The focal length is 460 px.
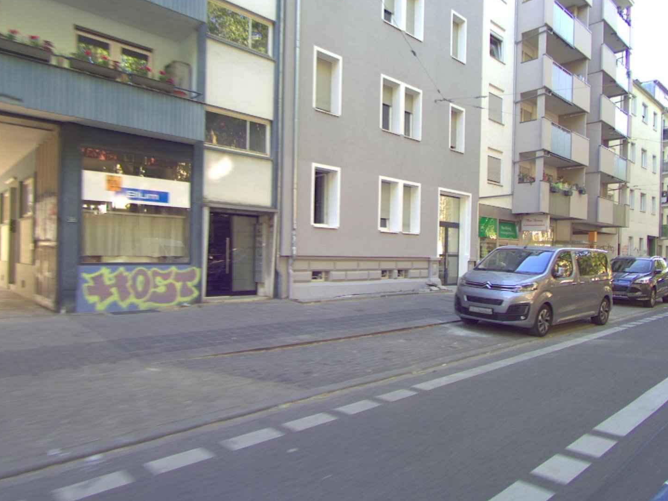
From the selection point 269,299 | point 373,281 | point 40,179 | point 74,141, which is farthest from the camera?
point 373,281

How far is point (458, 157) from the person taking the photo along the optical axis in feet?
62.1

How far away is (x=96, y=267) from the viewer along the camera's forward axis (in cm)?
958

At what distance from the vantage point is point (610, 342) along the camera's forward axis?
895 centimetres

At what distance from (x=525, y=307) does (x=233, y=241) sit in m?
7.30

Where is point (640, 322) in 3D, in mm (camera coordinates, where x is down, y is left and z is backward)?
(1710, -7506, -11759)

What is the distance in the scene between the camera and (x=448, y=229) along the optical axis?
1923 centimetres

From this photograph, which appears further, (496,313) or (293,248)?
(293,248)

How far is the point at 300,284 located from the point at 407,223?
226 inches

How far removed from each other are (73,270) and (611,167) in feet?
94.3

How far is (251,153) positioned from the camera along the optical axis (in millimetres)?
12285

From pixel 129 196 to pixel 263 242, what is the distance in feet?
12.5

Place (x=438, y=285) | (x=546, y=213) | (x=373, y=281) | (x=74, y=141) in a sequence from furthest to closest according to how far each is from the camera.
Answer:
(x=546, y=213) → (x=438, y=285) → (x=373, y=281) → (x=74, y=141)

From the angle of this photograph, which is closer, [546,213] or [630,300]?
[630,300]

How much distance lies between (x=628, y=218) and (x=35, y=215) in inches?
1273

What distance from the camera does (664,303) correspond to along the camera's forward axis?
1663cm

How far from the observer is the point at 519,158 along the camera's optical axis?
22419 mm

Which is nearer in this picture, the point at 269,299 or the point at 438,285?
the point at 269,299

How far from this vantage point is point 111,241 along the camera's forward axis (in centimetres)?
1014

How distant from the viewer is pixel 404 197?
17159 millimetres

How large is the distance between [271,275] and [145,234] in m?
3.52

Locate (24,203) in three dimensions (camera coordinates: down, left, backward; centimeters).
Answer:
(-133, 914, -1313)

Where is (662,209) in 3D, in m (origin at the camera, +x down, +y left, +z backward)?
(-3.35, -27.92, -40.96)
